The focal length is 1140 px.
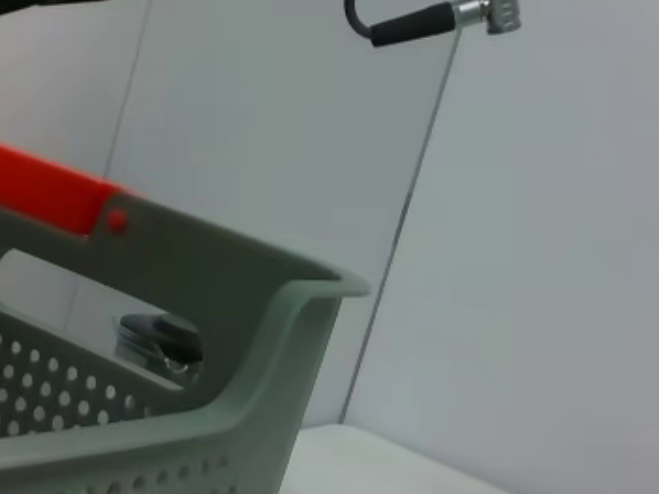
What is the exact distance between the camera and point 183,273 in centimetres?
41.5

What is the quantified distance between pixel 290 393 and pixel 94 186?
5.81 inches

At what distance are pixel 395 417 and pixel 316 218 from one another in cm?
21.8

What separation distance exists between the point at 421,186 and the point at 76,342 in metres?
0.558

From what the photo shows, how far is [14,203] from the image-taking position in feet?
1.489

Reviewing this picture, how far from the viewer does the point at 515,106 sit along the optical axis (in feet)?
3.055

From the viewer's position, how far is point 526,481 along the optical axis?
36.23 inches

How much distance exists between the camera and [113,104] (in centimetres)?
61.9

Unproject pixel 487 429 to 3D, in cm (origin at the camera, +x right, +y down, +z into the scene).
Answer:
(12.7, 14.8, 93.5)

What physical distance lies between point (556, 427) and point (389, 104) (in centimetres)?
28.5

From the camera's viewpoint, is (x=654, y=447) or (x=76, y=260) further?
(x=654, y=447)

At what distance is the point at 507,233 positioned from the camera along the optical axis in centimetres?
93.1

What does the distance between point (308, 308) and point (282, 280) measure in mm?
65

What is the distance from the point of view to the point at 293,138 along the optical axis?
786 millimetres

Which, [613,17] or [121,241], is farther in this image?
[613,17]

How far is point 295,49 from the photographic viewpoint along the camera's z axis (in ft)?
2.487

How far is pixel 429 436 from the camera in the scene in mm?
957

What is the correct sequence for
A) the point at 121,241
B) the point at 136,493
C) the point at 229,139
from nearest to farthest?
1. the point at 136,493
2. the point at 121,241
3. the point at 229,139

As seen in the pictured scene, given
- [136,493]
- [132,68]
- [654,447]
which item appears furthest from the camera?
[654,447]

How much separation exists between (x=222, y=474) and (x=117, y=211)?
152 millimetres

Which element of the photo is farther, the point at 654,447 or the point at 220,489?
the point at 654,447

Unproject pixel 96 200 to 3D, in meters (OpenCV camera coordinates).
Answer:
(-0.090, -0.018, 0.440)

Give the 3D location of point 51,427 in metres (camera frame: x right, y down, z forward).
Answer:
(-0.109, 0.071, 0.441)
